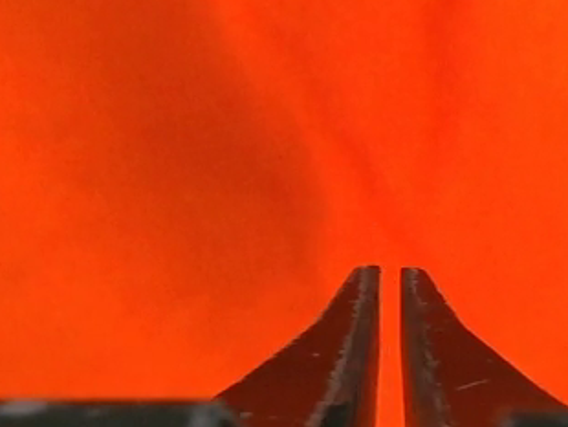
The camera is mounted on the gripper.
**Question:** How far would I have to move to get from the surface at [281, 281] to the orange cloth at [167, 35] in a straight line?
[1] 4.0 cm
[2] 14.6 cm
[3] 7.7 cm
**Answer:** 3

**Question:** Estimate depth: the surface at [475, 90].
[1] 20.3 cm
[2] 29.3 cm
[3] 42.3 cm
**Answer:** 1

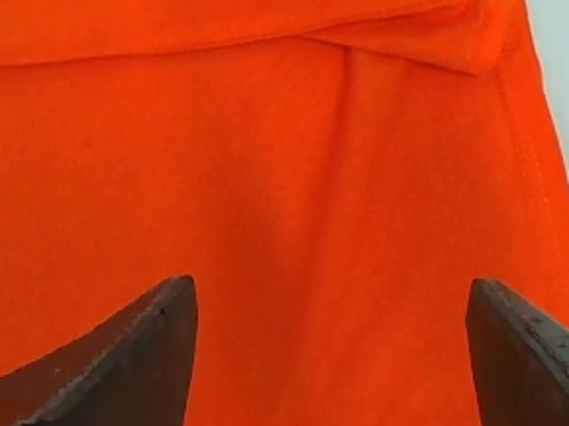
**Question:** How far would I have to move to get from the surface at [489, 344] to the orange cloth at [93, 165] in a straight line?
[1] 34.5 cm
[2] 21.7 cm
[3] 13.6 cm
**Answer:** 2

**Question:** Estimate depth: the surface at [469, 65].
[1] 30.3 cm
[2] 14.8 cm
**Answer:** 1

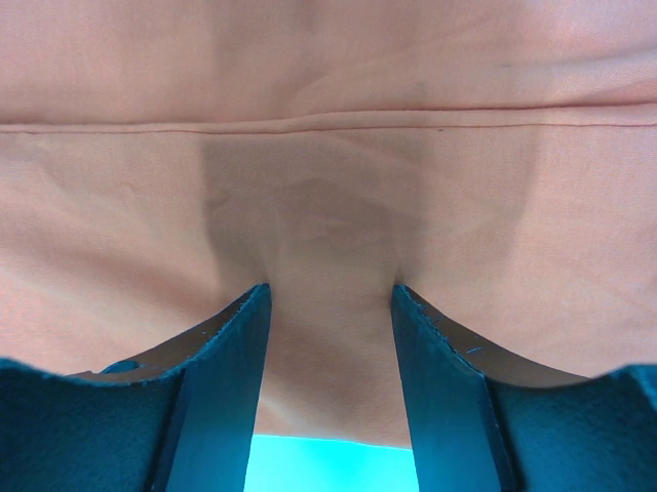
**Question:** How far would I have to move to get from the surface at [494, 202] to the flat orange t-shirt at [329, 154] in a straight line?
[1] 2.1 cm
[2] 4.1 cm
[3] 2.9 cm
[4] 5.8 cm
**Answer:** 4

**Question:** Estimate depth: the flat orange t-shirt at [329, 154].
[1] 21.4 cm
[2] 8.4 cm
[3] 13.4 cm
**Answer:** 3

